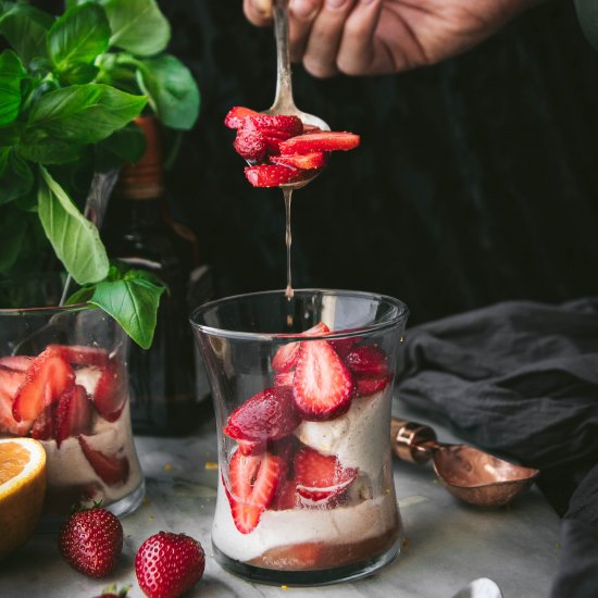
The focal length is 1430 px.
Input: How far is the whole strawberry near 91,542 away from the copper scoop near 461,465? Answer in a sentence.
Output: The direct distance between the whole strawberry near 91,542 and the copper scoop near 461,465 works out to 17.9 cm.
Input: i need the depth for the copper scoop near 461,465
Answer in a sentence.
Output: The distance from the camera to the copper scoop near 461,465 comes out to 65.8 cm.
Input: check: width of the clear drinking glass near 302,433 < 3.4 cm?
Output: no
Input: Can I get the width of the whole strawberry near 91,542? Answer in a sentence.
Output: For the whole strawberry near 91,542, the width is 2.6 cm.
Input: How long does the clear drinking glass near 302,433 measure from end to end? Answer in a sentence.
Output: The longest measurement of the clear drinking glass near 302,433 is around 11.6 cm.
Input: What depth does the camera see the whole strawberry near 91,542 at? Answer in a sentence.
Output: Looking through the camera, the whole strawberry near 91,542 is about 57.6 cm away.
